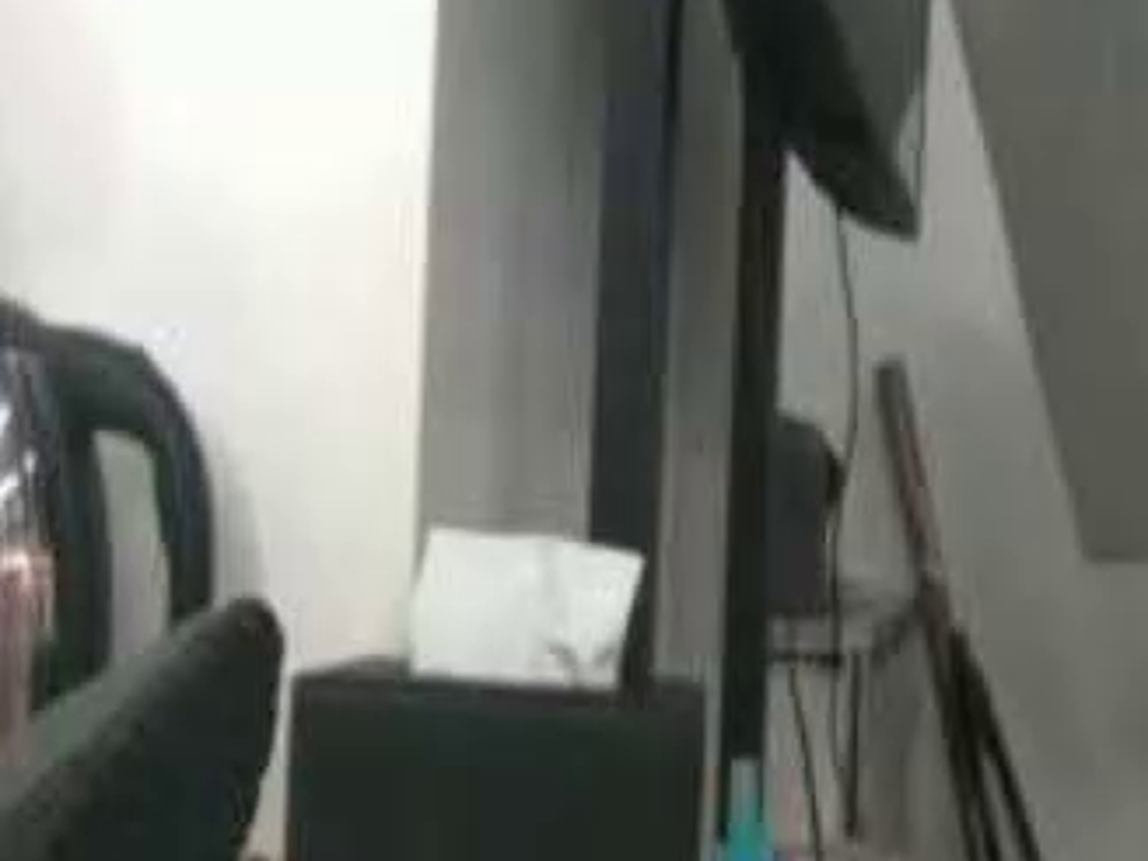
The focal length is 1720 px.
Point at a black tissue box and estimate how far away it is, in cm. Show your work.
Pixel: (460, 803)
Edge pixels: (292, 789), (701, 815)
Apparent size = √((701 - 292)² + (815 - 789)²) = 410 px
Actual size ≈ 20.6 cm
Distance from the camera = focal length · actual size / apparent size = 1720 · 20.6 / 410 = 86.4 cm
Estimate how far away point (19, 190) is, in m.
1.01
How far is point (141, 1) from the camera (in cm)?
100.2
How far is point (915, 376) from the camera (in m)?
3.24
